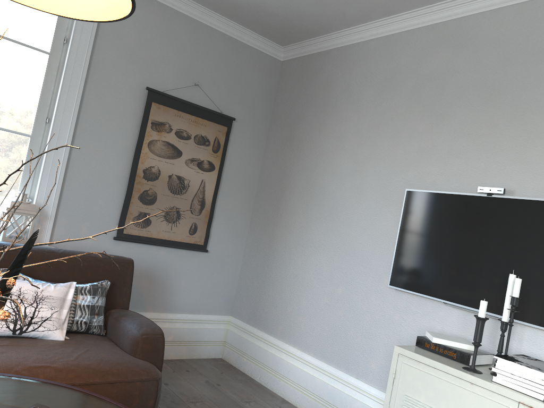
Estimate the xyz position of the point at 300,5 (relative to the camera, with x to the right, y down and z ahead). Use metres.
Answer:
(0.20, -1.37, 3.29)

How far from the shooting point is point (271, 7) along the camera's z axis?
3.40 meters

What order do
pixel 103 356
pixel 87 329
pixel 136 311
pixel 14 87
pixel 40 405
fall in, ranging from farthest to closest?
pixel 136 311 → pixel 14 87 → pixel 87 329 → pixel 103 356 → pixel 40 405

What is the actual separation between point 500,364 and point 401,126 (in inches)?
64.8

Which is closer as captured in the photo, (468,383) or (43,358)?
(468,383)

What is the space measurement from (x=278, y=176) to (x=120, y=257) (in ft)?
5.08

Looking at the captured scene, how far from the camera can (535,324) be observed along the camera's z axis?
2189mm

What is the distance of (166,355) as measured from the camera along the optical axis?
370cm

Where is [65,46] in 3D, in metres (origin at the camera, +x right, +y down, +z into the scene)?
(-1.39, -1.04, 3.17)

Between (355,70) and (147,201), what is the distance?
1.82 m

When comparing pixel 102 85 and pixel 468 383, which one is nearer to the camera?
pixel 468 383

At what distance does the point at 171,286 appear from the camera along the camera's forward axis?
373 cm

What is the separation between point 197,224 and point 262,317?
0.91 meters

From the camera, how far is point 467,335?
2466 millimetres

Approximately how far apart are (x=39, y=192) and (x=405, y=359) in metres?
2.45

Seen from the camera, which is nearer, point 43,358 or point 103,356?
point 43,358

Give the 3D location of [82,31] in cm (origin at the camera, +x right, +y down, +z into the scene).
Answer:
(-127, -113, 315)

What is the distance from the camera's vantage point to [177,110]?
3.58 m

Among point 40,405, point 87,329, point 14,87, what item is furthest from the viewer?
point 14,87

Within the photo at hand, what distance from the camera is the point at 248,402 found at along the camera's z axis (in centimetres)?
316

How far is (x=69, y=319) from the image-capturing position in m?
2.44

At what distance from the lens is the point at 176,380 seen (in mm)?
3295

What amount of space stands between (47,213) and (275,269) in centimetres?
171
